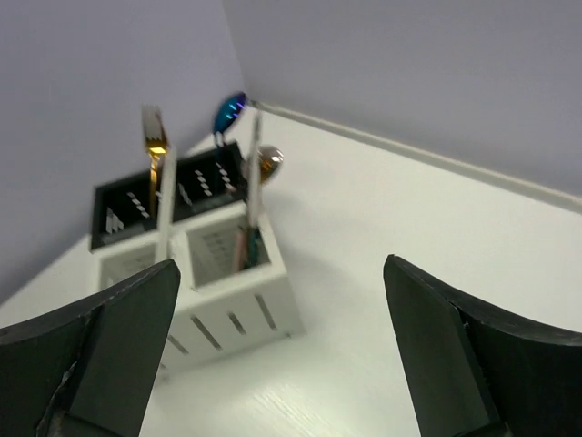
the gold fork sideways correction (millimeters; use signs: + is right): -157
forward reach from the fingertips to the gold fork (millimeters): 272
